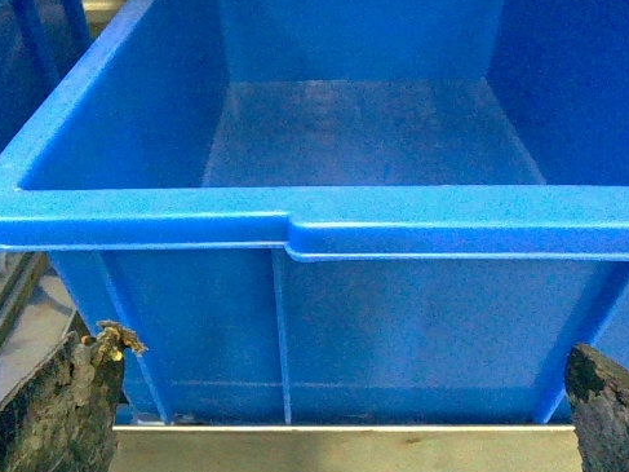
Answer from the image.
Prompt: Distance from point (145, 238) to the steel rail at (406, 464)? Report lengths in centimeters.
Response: About 18.2 centimeters, straight-line.

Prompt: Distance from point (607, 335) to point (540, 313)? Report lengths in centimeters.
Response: About 4.4 centimeters, straight-line.

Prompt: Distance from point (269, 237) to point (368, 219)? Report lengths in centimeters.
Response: About 3.4 centimeters, straight-line.

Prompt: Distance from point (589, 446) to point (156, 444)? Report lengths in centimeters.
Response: About 21.9 centimeters, straight-line.

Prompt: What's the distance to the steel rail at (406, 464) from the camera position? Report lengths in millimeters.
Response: It's about 264 millimeters away.

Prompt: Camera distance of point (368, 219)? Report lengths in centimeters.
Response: About 16.3 centimeters.

